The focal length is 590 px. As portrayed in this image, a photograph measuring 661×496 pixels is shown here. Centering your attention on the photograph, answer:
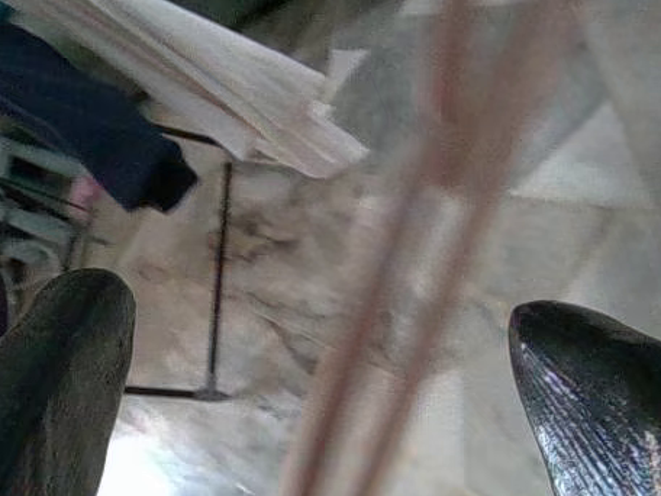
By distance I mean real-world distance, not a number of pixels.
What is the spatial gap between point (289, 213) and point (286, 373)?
31.2cm

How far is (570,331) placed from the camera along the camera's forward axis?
0.282 ft

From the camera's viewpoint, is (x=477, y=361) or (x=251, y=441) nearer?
(x=477, y=361)

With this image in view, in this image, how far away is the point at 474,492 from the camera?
30.41 inches

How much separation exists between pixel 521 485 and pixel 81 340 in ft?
2.544

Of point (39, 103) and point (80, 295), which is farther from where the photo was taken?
point (39, 103)

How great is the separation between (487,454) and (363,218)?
0.432m

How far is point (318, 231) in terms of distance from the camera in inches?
42.73

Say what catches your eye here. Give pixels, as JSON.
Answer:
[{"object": "pink hanger", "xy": [423, 263]}]

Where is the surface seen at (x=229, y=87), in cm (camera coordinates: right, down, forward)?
(-12.0, -18.8, 69.4)

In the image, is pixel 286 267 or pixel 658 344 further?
pixel 286 267

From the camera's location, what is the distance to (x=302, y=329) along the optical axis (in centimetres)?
104.0

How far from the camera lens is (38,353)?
6.6cm

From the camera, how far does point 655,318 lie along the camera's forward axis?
27.82 inches

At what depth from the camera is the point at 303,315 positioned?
1047 millimetres

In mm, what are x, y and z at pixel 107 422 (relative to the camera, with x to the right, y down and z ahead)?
(-34, 27, 86)

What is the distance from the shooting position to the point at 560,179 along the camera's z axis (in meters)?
0.842

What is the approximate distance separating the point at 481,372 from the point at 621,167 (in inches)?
12.86
